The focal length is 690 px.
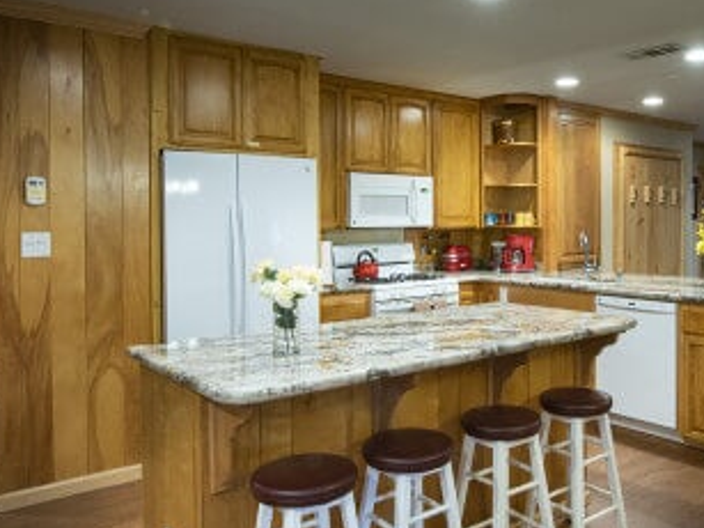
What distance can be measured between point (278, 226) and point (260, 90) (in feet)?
2.67

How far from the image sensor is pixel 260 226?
4.15 meters

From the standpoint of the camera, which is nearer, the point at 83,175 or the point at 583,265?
the point at 83,175

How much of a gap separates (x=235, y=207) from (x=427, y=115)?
209 cm

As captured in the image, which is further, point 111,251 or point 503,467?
point 111,251

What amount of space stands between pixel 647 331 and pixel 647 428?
0.61 m

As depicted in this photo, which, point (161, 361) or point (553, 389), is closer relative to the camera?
point (161, 361)

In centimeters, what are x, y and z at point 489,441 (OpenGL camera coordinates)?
(48, -61, -236)

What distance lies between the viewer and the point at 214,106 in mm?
4105

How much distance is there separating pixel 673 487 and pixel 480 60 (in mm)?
2781

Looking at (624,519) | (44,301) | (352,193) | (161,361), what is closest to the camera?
(161,361)

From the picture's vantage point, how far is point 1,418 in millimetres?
3644

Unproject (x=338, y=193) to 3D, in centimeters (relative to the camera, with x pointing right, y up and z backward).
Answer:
(-6, 51, -511)

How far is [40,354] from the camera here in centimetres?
371

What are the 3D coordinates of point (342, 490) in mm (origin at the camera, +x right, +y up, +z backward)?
(-7, -619, -1976)

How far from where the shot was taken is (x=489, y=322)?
284 cm

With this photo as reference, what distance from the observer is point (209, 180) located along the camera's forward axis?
13.2 feet

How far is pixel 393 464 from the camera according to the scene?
211cm

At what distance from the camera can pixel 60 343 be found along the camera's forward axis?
375cm

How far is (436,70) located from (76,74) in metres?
2.20

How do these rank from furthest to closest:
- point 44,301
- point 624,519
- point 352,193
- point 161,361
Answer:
point 352,193, point 44,301, point 624,519, point 161,361

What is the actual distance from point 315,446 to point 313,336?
1.55 feet

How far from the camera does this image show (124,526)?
3.34m
